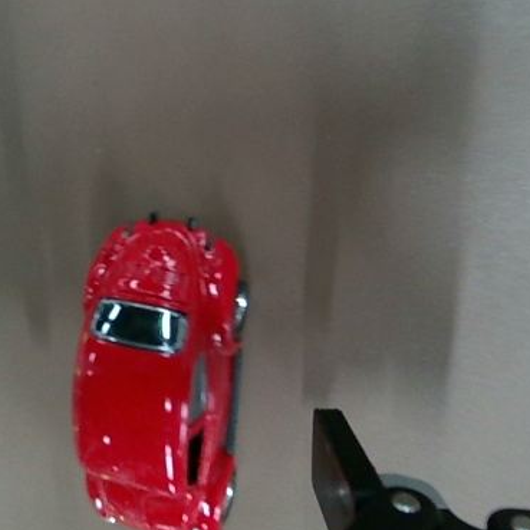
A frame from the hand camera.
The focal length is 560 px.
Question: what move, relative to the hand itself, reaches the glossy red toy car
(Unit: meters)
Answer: right: 0.006, up: 0.045 and back: 0.026

